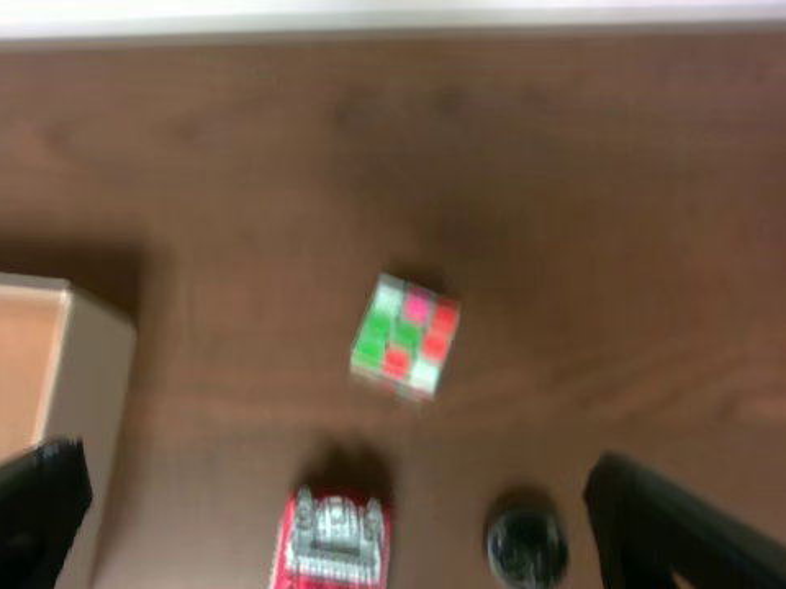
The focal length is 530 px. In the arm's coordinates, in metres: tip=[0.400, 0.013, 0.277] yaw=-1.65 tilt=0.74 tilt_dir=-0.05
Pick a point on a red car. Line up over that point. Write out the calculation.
Red car: pixel (338, 540)
Going straight down, the gripper lands at: (343, 469)
Offset right in the picture ~ -0.003 m
Offset up in the picture ~ -0.038 m
Picture right, in the arm's axes = (cos(yaw), sin(yaw)) = (cos(-1.65), sin(-1.65)) = (-0.079, -0.997)
Picture up, in the arm's axes = (-sin(yaw), cos(yaw)) = (0.997, -0.079)
Move = offset right * picture right + offset up * picture up = -0.003 * (-0.079, -0.997) + (-0.038) * (0.997, -0.079) = (-0.038, 0.006) m
Target = tip + move = (0.400, 0.013) + (-0.038, 0.006) = (0.362, 0.019) m
Length of the move = sqrt((-0.038)**2 + 0.006**2) = 0.038 m
Lined up before moving (within 0.02 m)? 0.038 >= 0.02, so no
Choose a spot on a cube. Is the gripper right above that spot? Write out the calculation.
Cube: pixel (405, 334)
Going straight down, the gripper lands at: (343, 469)
Offset right in the picture ~ 0.039 m
Offset up in the picture ~ 0.082 m
Picture right, in the arm's axes = (cos(yaw), sin(yaw)) = (cos(-1.65), sin(-1.65)) = (-0.079, -0.997)
Picture up, in the arm's axes = (-sin(yaw), cos(yaw)) = (0.997, -0.079)
Move = offset right * picture right + offset up * picture up = 0.039 * (-0.079, -0.997) + 0.082 * (0.997, -0.079) = (0.079, -0.045) m
Target = tip + move = (0.400, 0.013) + (0.079, -0.045) = (0.479, -0.032) m
Length of the move = sqrt(0.079**2 + (-0.045)**2) = 0.091 m
Lined up (within 0.02 m)? 0.091 >= 0.02, so no
